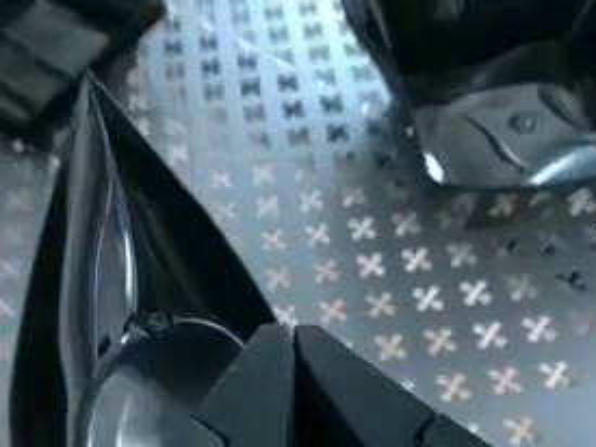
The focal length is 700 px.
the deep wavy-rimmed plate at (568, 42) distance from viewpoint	20.9 cm
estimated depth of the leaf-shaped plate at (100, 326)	13.0 cm
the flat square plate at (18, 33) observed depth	21.3 cm
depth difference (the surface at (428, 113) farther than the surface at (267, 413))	12.5 cm
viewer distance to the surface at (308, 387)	8.7 cm
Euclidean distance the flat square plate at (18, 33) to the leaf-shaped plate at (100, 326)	12.4 cm
